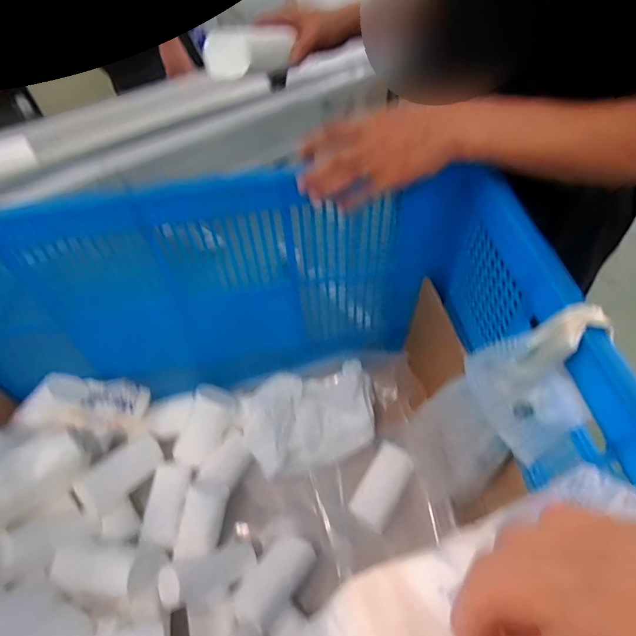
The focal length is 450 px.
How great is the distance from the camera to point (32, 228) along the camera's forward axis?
496mm

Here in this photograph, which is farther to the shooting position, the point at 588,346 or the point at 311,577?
the point at 311,577

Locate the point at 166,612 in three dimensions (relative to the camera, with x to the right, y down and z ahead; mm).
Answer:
(-209, 407, 619)

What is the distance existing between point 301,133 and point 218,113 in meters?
0.18

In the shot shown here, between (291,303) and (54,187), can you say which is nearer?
(291,303)

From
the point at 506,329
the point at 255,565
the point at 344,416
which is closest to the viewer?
the point at 506,329

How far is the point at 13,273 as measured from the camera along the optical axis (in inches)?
21.38

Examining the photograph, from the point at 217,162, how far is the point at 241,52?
1.682ft

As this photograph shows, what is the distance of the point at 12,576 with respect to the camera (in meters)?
0.63

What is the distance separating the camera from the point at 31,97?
169.7 centimetres

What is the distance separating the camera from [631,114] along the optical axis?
370mm

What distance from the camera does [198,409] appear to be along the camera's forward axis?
2.567ft

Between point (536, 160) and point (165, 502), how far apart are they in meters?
0.72

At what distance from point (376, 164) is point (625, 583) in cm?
40.8

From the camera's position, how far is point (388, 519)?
2.338 feet

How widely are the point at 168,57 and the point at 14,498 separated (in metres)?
0.99

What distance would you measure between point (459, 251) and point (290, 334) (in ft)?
1.03

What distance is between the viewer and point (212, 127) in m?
0.96

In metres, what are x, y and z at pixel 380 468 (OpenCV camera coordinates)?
(0.101, 0.244, 0.725)

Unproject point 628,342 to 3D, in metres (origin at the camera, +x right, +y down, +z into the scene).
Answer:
(1.282, 0.103, 1.850)

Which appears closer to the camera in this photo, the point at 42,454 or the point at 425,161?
the point at 425,161

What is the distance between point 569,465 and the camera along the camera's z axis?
0.39 m

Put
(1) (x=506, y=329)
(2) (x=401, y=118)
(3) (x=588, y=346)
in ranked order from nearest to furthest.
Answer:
(3) (x=588, y=346) < (2) (x=401, y=118) < (1) (x=506, y=329)
